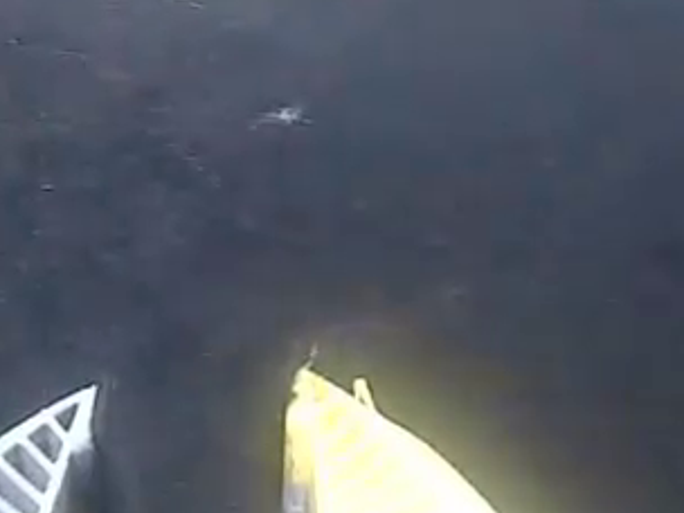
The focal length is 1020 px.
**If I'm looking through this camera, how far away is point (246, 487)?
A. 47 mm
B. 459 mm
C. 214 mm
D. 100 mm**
C. 214 mm

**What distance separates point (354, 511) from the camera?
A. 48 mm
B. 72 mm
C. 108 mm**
C. 108 mm

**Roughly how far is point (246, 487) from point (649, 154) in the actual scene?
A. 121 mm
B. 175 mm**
B. 175 mm

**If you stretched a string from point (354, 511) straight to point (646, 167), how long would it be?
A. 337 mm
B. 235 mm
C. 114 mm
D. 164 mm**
B. 235 mm

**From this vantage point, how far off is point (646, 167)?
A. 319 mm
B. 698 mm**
A. 319 mm

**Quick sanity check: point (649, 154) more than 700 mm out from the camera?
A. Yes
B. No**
B. No

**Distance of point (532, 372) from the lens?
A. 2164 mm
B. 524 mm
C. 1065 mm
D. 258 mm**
D. 258 mm

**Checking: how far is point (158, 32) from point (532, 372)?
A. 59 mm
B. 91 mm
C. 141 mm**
C. 141 mm

